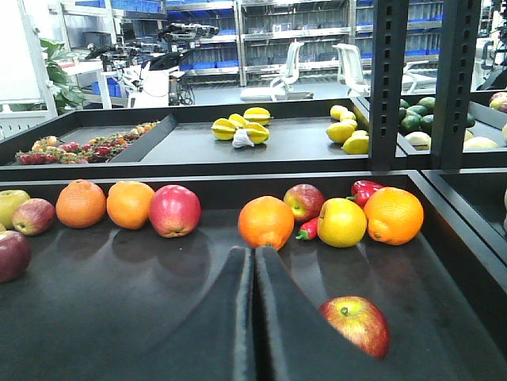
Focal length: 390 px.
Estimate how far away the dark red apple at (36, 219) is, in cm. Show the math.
Real span ~ 6.7 cm
Opposite edges: (21, 204), (46, 229)
Span in the image = sqrt((46 - 21)**2 + (229 - 204)**2) = 35 px
Depth = focal length * real span / span in the image = 390 * 6.7 / 35 = 74.7 cm
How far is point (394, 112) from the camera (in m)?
0.769
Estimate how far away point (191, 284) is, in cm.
59.6
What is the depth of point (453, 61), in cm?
71.9
